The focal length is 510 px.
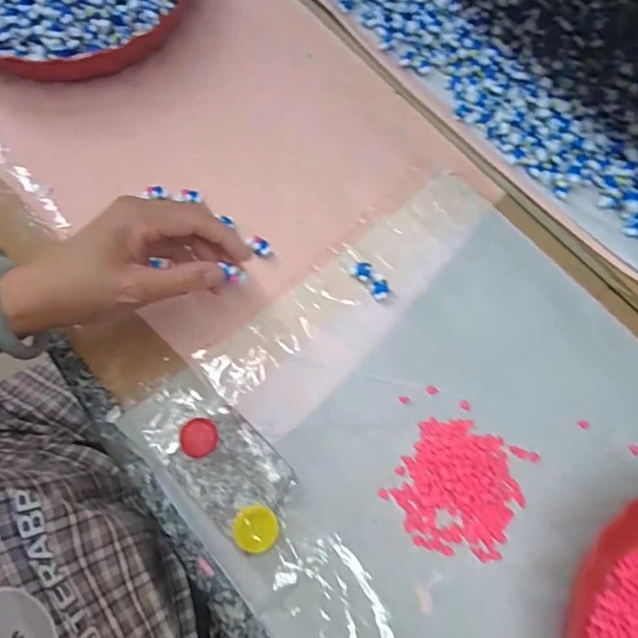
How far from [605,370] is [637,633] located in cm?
18.5

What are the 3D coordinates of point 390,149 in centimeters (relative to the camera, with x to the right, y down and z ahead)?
(6.6, -15.7, 46.9)

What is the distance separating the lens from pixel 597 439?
395 mm

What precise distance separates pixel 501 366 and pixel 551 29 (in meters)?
0.300

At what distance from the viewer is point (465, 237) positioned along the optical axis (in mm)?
436

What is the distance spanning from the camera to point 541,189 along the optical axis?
44.2 cm

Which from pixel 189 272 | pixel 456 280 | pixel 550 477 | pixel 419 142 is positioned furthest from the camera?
pixel 419 142

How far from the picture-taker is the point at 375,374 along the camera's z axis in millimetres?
393

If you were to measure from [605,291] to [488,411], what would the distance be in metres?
0.164

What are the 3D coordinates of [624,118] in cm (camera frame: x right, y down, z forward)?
(26.0, -17.1, 43.2)

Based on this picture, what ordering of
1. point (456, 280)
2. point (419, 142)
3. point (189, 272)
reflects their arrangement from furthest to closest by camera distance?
point (419, 142) > point (456, 280) > point (189, 272)

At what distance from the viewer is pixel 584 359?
1.367 ft

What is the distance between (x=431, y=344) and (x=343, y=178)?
0.559 feet

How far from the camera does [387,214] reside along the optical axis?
44.4cm

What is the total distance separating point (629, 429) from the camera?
39.9cm

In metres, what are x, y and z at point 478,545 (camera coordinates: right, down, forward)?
(0.112, 0.160, 0.358)

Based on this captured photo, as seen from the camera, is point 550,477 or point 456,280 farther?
point 456,280

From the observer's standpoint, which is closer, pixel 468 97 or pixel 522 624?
pixel 522 624

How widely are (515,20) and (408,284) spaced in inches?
10.20

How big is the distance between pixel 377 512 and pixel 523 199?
0.973ft

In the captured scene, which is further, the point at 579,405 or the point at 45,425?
the point at 45,425

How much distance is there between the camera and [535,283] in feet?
1.422

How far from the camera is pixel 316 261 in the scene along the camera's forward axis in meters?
0.423
